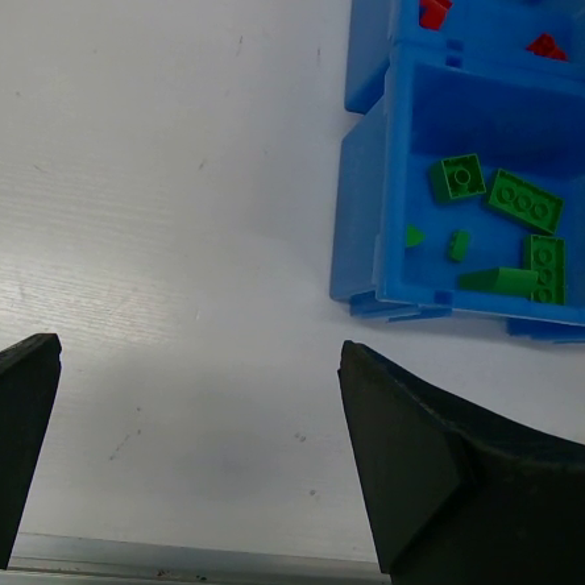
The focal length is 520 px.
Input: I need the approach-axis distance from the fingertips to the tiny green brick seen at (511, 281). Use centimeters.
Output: roughly 15.6 centimeters
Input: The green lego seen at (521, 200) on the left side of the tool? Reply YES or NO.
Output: NO
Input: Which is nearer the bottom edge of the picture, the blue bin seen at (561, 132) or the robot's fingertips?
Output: the robot's fingertips
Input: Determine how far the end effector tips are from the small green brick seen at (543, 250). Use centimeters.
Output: roughly 37.9 centimeters
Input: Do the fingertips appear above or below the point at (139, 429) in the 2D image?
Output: above
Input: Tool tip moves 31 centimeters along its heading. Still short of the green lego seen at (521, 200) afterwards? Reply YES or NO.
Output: NO
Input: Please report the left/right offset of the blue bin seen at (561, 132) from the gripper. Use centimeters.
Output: 24.4 centimeters right
